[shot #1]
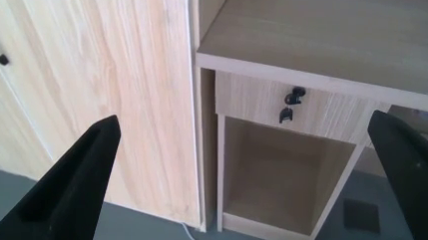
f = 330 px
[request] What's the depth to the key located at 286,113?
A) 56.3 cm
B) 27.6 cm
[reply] A
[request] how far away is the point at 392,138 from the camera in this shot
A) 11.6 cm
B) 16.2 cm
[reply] A
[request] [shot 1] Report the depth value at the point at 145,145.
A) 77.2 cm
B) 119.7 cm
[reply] A
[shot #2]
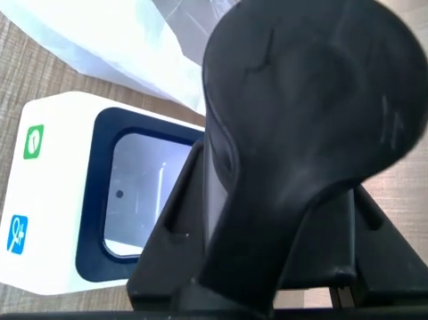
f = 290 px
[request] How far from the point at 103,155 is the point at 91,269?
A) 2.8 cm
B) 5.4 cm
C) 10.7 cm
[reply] B
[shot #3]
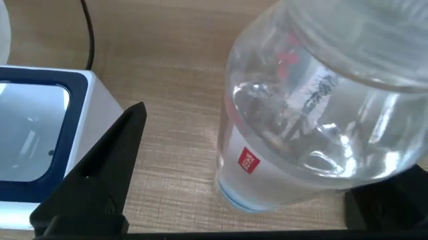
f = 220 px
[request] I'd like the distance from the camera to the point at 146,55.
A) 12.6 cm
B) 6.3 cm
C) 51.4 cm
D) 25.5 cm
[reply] D
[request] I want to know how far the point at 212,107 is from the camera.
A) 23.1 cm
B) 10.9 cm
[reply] A
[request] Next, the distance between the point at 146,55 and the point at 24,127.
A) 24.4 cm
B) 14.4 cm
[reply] B
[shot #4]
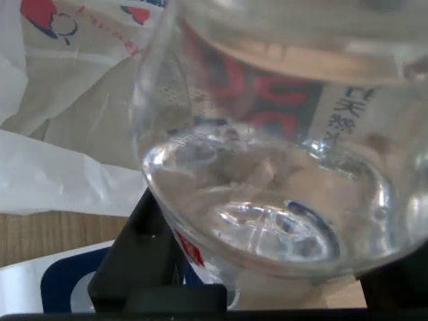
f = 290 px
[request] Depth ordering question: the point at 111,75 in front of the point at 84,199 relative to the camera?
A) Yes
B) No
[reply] B
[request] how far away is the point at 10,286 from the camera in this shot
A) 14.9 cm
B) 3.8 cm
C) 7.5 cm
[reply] A
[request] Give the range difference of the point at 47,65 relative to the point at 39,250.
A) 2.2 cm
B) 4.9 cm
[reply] B
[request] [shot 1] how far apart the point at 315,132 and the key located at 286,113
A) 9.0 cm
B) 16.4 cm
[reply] A
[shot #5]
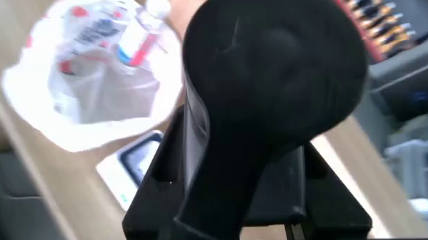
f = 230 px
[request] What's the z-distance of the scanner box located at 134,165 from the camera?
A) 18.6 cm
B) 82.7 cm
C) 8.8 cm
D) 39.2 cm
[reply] D
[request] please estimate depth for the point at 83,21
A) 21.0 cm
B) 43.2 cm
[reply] B
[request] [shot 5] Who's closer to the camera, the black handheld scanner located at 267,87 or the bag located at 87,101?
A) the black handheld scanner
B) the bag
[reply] A
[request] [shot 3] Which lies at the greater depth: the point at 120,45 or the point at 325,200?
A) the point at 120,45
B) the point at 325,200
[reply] A
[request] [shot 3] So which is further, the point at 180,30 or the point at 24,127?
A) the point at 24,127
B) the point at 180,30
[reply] B
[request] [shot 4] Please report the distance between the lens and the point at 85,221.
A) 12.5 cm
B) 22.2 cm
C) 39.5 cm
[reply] B
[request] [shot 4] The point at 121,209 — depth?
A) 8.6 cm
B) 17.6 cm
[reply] B
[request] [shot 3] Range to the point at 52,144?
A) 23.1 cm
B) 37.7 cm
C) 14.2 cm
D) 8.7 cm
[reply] C
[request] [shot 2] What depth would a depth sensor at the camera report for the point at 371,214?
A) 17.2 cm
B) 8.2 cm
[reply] B
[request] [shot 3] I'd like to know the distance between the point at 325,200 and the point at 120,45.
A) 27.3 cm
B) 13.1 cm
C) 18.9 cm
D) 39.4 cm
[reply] A
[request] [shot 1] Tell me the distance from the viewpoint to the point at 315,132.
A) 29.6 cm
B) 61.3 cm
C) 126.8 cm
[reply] B
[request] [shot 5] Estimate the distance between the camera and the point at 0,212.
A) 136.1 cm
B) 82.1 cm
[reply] B
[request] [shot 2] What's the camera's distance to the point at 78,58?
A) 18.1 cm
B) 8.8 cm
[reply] A
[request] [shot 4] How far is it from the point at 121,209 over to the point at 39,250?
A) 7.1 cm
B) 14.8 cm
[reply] A
